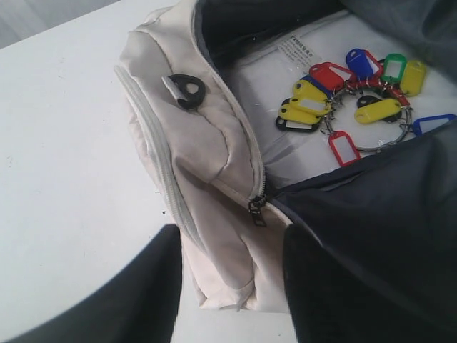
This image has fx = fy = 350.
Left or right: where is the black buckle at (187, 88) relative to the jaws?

left

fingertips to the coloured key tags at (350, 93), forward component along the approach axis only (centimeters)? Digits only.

30.6

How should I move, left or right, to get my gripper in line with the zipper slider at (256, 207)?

right

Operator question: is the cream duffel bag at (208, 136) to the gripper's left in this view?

Yes.

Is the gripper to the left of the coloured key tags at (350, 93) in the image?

Yes.

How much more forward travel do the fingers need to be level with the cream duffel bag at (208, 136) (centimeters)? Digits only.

15.7

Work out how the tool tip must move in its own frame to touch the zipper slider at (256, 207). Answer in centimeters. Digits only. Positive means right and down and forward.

(2.1, 6.6, 14.8)

